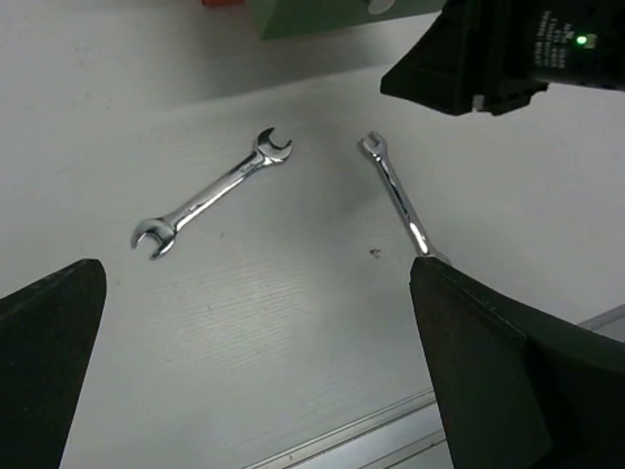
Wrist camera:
Question: How far back from the lens is the slanted wrench near column 214, row 189? Give it in centimetres. Tell me briefly.
Answer: 39.4 centimeters or so.

Question: How far back from the lens is the surface at column 189, row 463? Give it in centimetres. Tell me briefly.
Answer: 33.5 centimeters or so.

Question: How far back from the lens is the surface at column 511, row 427? Give it in centimetres. Tell me briefly.
Answer: 9.2 centimeters or so.

Question: How far back from the lens is the surface at column 42, row 150? Give it in centimetres. Tell me briefly.
Answer: 35.6 centimeters or so.

